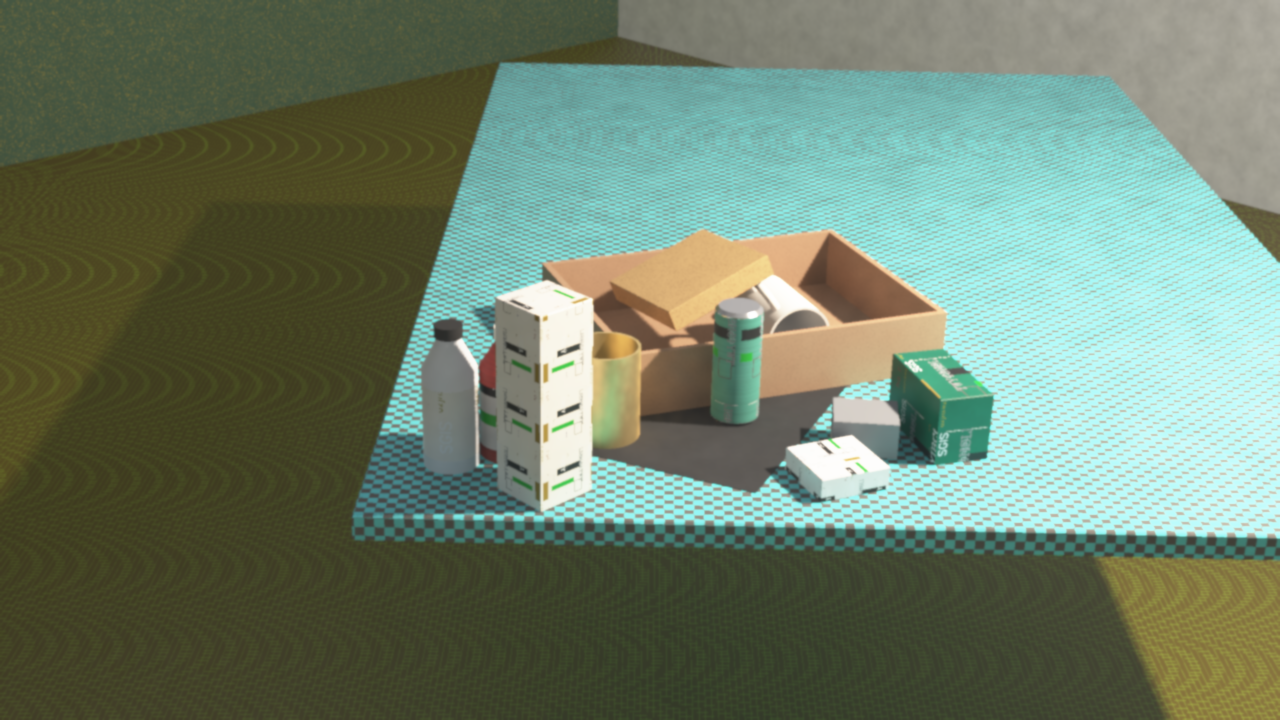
- Roughly how far is the box at [544, 394] from the bottle at [450, 402] in the actual scene, in metres?
- Around 0.13 m.
- Roughly how far is the spot at pixel [1047, 98] from the spot at pixel [555, 419] in the actual scene, in metres?
- Around 1.77 m.
- Roughly how far is the spot at pixel [706, 267] from the spot at pixel [265, 546] in the actual scene, in metres?
- Around 1.25 m.
- Roughly how far is the spot at pixel [837, 321] from the spot at pixel [506, 248] in the actual scene, in metres?
- Around 0.50 m.
- Compared with the bottle at [450, 402], is the spot at pixel [837, 321] farther from the camera? Write 1 for yes and 0 for no.
- 1
- Tell me the distance between the camera and the spot at pixel [506, 248]. (Unit: metres)
- The spot at pixel [506, 248] sits about 2.43 m away.
